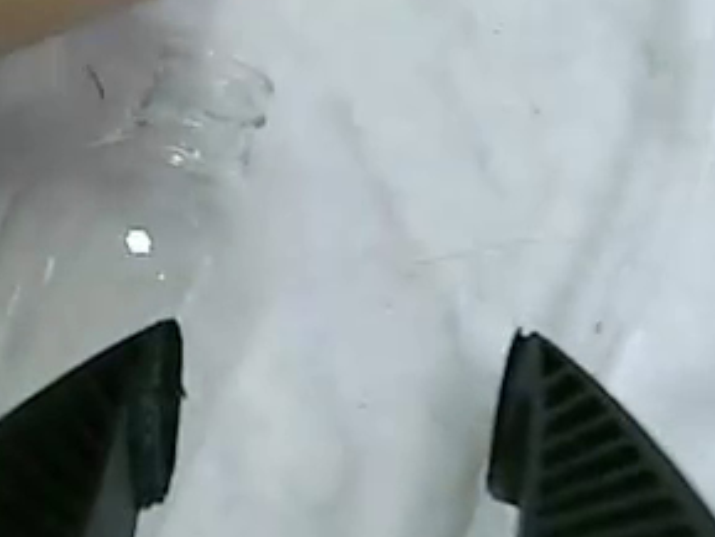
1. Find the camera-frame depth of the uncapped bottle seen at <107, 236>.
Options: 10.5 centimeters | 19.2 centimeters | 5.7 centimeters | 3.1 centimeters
19.2 centimeters
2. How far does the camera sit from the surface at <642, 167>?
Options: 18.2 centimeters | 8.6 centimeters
18.2 centimeters
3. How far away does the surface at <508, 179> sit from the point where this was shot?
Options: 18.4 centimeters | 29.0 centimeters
18.4 centimeters
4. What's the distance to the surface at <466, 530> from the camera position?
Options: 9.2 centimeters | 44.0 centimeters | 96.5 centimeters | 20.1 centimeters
20.1 centimeters
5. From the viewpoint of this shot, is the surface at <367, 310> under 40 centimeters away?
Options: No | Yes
Yes
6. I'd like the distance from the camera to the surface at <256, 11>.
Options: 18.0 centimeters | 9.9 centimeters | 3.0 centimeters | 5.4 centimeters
18.0 centimeters
